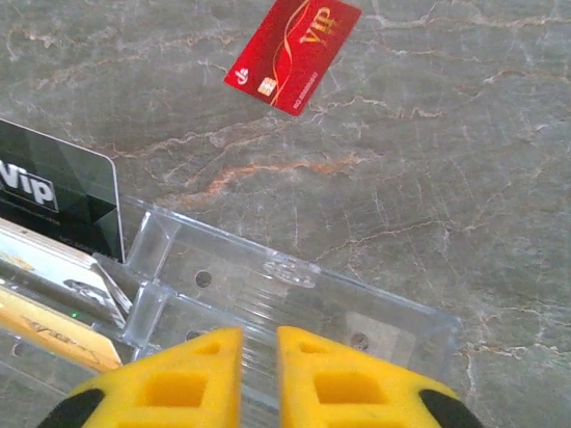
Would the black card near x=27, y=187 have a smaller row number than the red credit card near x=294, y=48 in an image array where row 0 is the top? No
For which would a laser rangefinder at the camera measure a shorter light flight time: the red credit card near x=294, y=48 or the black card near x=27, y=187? The black card
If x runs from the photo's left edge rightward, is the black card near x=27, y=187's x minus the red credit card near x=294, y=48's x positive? No
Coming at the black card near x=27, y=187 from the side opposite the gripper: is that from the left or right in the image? Left
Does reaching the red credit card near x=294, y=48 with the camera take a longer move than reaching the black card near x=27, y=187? Yes
